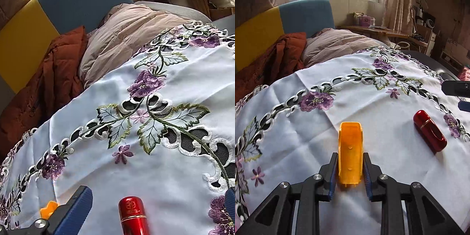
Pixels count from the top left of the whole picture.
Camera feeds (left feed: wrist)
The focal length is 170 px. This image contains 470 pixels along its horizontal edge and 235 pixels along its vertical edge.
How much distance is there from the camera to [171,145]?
0.190m

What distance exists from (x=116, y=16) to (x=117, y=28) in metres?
0.107

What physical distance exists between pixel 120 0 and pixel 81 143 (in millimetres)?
748

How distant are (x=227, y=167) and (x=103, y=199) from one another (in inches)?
5.80

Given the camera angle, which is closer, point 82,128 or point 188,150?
point 188,150

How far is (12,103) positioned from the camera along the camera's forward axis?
29.60 inches

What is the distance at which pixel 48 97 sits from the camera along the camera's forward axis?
1.879 feet

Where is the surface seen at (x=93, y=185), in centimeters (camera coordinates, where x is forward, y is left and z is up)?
(21.6, 3.5, -8.7)

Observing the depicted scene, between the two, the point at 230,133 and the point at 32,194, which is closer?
the point at 230,133

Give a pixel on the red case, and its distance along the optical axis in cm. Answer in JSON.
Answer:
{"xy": [136, 232], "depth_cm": 13.1}

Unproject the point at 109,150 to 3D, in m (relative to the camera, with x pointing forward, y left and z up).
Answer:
(0.236, 0.012, -0.045)

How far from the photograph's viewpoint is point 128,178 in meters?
0.195

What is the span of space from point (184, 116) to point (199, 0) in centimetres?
67.5

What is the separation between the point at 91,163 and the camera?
238 millimetres

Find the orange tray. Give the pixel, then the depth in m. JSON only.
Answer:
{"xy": [47, 208], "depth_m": 0.204}

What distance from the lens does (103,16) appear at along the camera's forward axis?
28.86 inches

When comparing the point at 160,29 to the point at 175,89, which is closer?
the point at 175,89

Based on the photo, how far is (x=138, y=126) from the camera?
9.12 inches

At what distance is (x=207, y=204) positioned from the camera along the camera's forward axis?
5.11 inches
